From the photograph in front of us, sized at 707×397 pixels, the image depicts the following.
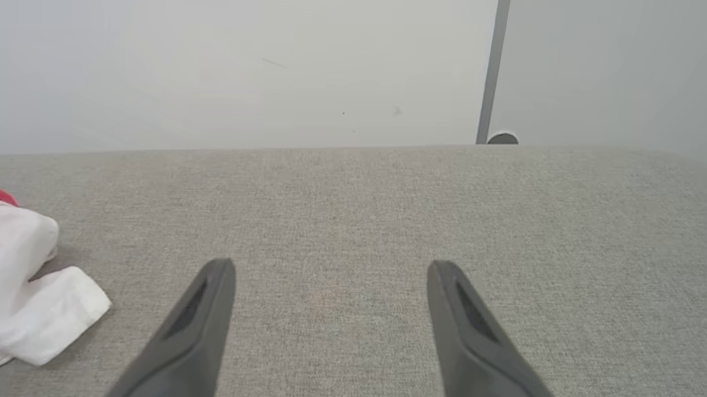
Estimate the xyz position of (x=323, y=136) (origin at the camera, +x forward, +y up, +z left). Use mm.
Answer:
(593, 75, 37)

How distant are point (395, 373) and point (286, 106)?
0.42 meters

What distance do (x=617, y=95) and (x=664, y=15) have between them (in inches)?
4.17

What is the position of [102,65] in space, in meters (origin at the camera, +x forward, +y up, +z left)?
(0.529, 0.148, 0.280)

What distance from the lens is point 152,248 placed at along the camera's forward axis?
0.27 m

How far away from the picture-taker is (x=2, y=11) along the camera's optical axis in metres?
0.49

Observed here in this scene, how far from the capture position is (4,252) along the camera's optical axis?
20.3cm

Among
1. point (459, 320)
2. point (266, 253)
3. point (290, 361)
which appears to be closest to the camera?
point (459, 320)

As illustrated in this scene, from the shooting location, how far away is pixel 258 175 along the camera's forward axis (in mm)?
346

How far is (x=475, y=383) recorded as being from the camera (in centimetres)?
8.1

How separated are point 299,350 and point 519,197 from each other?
7.33 inches

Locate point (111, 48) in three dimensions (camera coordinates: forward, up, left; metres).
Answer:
(0.519, 0.165, 0.265)

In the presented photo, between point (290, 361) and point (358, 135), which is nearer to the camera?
point (290, 361)

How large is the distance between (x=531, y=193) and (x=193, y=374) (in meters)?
0.29

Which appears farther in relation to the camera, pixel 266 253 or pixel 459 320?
pixel 266 253

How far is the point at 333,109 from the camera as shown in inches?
22.67

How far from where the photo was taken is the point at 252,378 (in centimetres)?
20.2

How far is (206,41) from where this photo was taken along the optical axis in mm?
524

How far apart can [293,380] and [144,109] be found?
456 millimetres

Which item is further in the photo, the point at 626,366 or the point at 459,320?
the point at 626,366

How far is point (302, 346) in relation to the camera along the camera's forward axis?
21.6cm

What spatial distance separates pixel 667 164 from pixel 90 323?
0.41 metres

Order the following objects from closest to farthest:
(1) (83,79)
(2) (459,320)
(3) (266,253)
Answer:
(2) (459,320), (3) (266,253), (1) (83,79)
